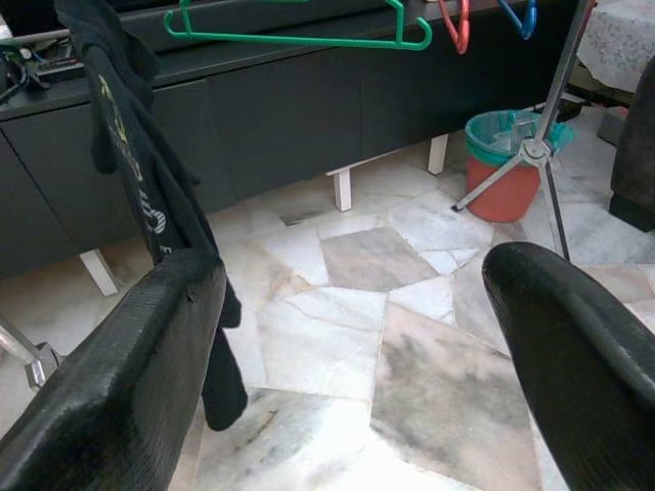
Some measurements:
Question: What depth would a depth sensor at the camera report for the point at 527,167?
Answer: Approximately 104.9 centimetres

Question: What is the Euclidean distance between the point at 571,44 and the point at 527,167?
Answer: Approximately 31.1 centimetres

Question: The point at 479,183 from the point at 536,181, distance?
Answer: Approximately 14.5 centimetres

